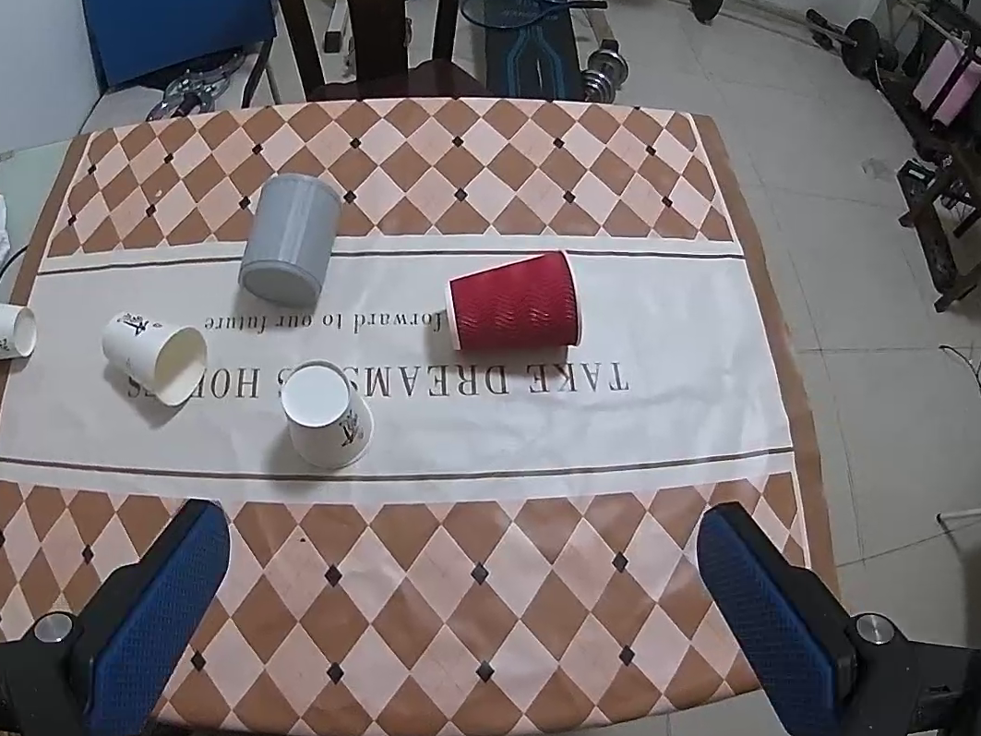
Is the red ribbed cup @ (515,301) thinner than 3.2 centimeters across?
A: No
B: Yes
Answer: A
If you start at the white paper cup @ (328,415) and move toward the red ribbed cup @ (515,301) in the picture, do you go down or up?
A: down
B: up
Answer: B
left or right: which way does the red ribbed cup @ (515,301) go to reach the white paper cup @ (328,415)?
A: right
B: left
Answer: B
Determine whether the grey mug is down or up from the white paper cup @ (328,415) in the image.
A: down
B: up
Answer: B
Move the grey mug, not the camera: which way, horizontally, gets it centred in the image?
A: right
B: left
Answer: A
